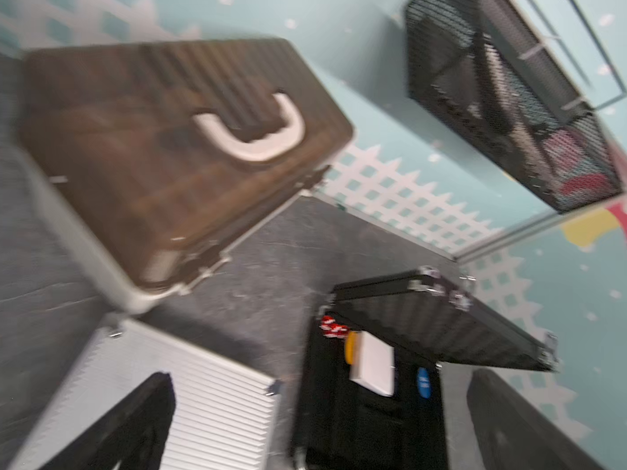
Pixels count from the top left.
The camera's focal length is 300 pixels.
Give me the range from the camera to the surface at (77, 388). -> 26.9 centimetres from the camera.
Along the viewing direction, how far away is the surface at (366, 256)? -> Estimated at 66.6 centimetres.
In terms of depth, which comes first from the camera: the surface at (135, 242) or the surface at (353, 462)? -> The surface at (135, 242) is closer to the camera.
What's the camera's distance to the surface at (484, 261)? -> Estimated at 89.4 centimetres.
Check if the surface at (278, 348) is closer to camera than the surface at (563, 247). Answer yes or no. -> yes
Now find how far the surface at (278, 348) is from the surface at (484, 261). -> Around 71.9 centimetres.
